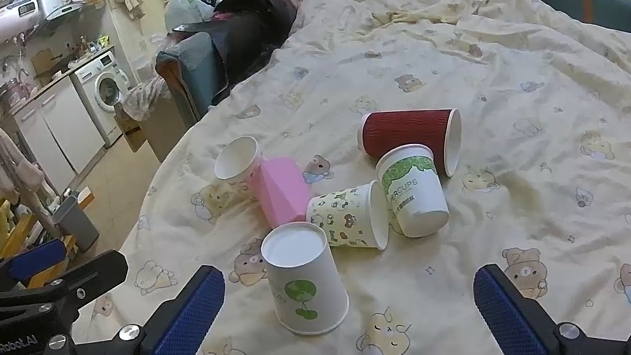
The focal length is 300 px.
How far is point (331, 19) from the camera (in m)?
1.05
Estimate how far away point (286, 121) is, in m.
0.56
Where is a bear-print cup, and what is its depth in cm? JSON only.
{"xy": [354, 217], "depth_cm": 28.0}
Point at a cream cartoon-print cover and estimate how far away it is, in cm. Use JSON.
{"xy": [578, 188], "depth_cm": 30.1}
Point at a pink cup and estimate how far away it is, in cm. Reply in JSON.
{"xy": [280, 188], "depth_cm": 33.5}
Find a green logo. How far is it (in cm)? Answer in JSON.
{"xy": [400, 168], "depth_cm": 31.7}
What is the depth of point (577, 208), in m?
0.28
